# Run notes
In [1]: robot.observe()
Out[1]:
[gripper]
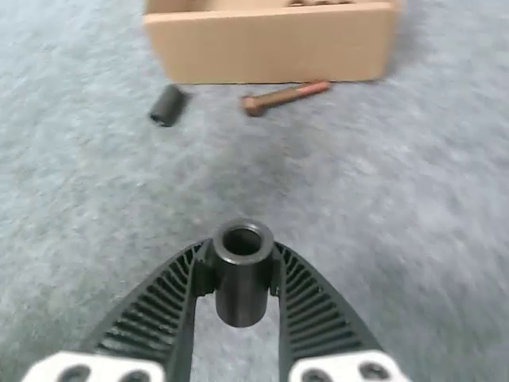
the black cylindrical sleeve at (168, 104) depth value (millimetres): 298
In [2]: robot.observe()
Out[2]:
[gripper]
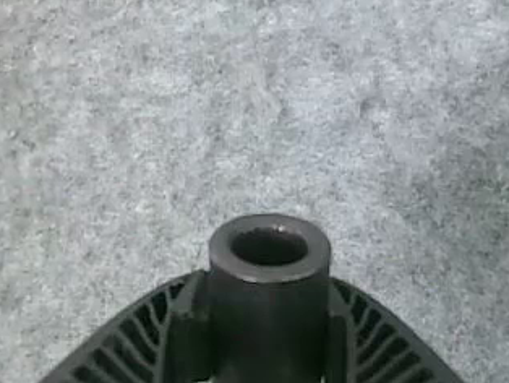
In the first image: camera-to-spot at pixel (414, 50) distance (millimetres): 305
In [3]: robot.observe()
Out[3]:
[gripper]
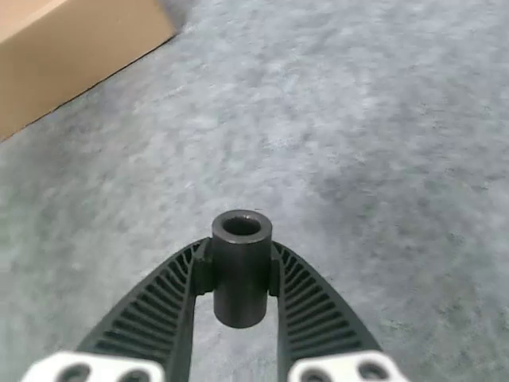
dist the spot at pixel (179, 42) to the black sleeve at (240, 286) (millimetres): 227
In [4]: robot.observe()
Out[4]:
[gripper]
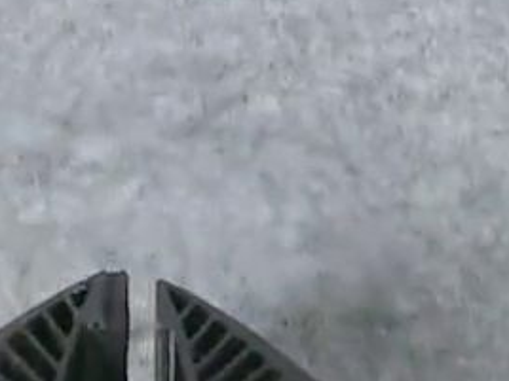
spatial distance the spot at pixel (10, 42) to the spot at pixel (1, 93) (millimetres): 21
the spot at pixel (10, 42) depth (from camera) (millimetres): 274
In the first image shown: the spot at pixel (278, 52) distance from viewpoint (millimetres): 284
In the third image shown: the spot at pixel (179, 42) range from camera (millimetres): 282
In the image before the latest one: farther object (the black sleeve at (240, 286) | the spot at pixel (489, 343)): spot at pixel (489, 343)
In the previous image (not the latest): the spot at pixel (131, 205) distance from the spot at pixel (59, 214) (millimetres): 60
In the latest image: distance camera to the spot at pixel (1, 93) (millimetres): 262
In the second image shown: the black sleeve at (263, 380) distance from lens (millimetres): 121
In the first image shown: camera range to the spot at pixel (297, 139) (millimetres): 280
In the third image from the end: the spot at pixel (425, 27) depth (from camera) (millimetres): 236
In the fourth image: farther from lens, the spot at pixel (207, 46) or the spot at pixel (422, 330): spot at pixel (207, 46)
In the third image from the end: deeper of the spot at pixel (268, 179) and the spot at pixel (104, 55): spot at pixel (104, 55)
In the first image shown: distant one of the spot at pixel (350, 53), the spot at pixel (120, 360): spot at pixel (350, 53)
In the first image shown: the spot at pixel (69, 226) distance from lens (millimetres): 278
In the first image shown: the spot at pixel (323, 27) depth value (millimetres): 260
